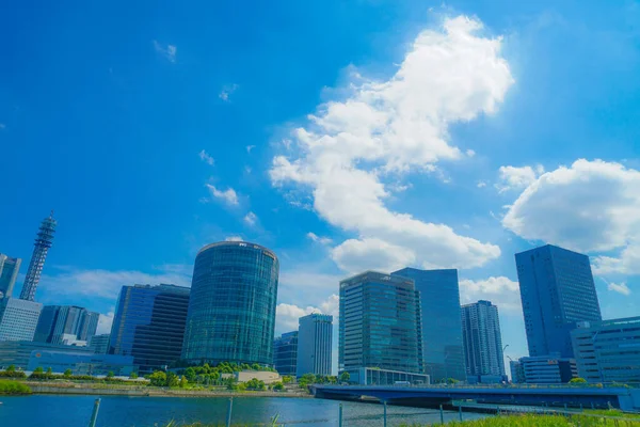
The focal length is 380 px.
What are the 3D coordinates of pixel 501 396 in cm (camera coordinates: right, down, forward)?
(3593, 3614, 7588)

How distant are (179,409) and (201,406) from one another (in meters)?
9.88

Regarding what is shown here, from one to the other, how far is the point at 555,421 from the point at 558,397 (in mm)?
60198

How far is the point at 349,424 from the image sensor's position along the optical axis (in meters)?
55.9

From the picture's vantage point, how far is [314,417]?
6538 cm

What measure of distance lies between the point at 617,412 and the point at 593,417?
900 inches

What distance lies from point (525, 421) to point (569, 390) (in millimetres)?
56291

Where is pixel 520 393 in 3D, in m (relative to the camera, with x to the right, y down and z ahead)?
(38.11, 34.25, 73.19)

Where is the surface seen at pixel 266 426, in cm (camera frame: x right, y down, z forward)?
(-275, 1085, 1958)

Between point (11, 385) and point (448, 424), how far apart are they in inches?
3654

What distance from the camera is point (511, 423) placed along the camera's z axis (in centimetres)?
2112

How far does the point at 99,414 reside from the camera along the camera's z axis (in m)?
57.7

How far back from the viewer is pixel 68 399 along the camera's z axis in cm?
7831

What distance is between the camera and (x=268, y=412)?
73.5m

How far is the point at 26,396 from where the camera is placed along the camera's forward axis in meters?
78.8

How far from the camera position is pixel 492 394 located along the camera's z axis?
7662 centimetres

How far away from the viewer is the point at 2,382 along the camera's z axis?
256 ft
